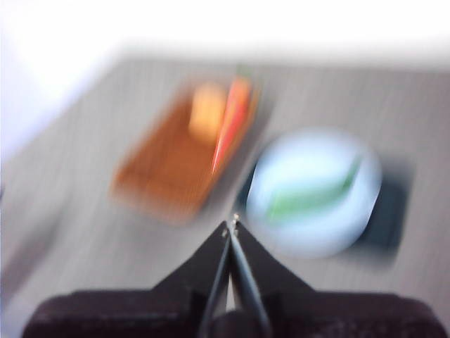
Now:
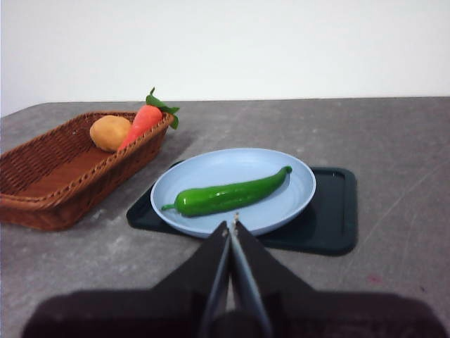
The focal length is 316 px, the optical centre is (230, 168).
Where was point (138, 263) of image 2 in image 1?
hidden
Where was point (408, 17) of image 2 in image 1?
out of view
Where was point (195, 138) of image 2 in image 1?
[276, 108]
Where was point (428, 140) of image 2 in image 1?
out of view
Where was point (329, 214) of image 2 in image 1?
[387, 211]
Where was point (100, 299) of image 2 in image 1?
on the gripper
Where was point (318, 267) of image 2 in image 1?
[373, 257]
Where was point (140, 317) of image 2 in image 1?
on the gripper
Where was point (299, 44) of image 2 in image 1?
out of view
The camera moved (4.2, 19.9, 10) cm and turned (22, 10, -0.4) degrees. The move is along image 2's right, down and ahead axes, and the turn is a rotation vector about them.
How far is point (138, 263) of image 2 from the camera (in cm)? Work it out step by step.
Same point in image 1: hidden, so can't triangulate
Estimated depth: about 32.5 cm
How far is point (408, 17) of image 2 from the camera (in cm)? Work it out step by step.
Same point in image 1: out of view, so can't triangulate
Estimated depth: about 60.7 cm
